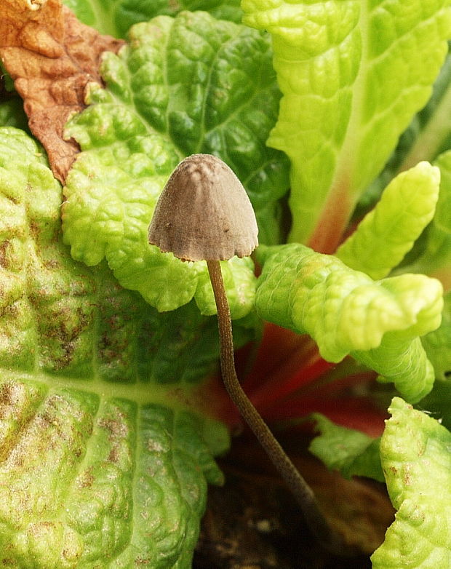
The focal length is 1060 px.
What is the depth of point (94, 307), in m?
0.220
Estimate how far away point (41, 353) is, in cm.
21.3
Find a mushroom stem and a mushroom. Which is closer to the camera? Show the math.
Mushroom stem: at (259, 422), depth ≈ 22.2 cm
Mushroom: at (212, 239), depth ≈ 18.5 cm
Compare the depths: 18.5 < 22.2
Closer to the camera: mushroom
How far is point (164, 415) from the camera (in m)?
0.235
